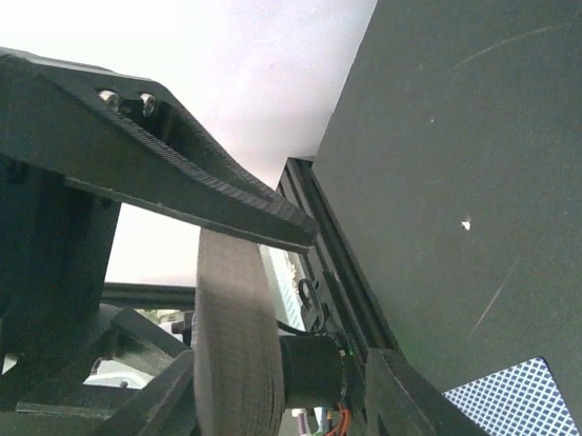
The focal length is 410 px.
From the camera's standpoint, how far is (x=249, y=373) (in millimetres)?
83

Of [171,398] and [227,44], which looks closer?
[171,398]

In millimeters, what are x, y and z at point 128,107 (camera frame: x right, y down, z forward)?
(-45, -30, 112)

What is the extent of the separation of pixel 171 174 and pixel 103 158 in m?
0.015

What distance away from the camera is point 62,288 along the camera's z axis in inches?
4.97

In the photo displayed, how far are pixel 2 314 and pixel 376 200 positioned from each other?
12.31 inches

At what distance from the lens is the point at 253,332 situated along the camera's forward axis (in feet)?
0.282

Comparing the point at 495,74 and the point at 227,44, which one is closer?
the point at 495,74

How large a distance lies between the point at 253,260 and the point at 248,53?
45.5cm

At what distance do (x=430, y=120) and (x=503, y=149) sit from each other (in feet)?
0.253

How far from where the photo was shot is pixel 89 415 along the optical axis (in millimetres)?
108

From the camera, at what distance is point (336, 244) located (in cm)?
43.0

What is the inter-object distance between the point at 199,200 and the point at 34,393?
74mm

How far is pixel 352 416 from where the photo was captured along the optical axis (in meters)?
0.354

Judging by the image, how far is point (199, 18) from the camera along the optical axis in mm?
460

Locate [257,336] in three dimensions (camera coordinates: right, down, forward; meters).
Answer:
(-0.007, 0.025, 0.086)

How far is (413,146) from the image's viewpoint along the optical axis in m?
0.334

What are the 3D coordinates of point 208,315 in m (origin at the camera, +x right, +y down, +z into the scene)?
(-0.017, 0.020, 0.083)

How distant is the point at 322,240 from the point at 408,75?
0.604ft

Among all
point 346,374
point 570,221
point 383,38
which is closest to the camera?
point 570,221

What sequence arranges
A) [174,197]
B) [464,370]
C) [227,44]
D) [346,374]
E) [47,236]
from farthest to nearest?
[227,44], [346,374], [464,370], [47,236], [174,197]

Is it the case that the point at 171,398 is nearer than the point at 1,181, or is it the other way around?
the point at 171,398

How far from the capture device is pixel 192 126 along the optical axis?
0.124 m
